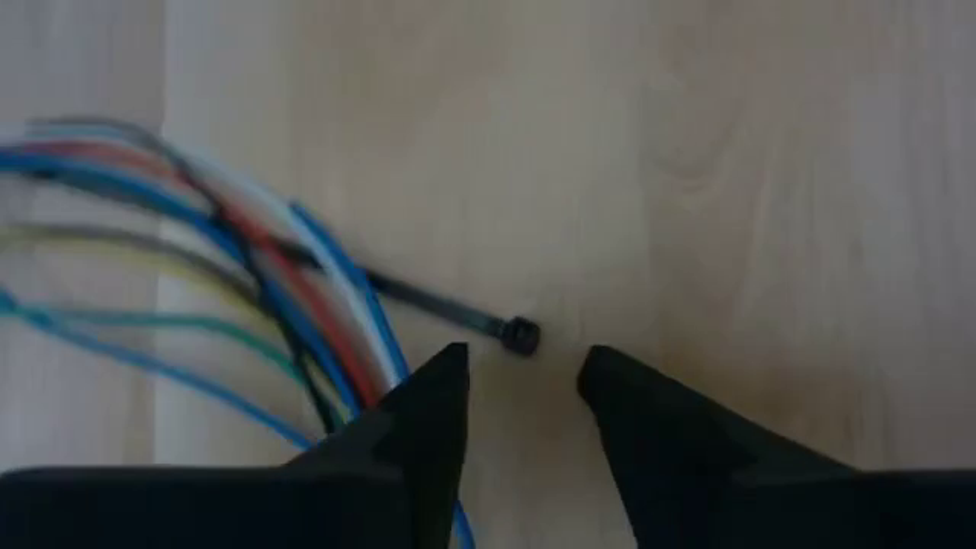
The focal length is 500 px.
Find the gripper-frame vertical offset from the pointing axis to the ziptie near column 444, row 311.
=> up: 0.4in
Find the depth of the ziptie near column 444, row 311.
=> 4.4in
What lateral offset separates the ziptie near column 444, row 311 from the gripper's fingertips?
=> left: 0.8in
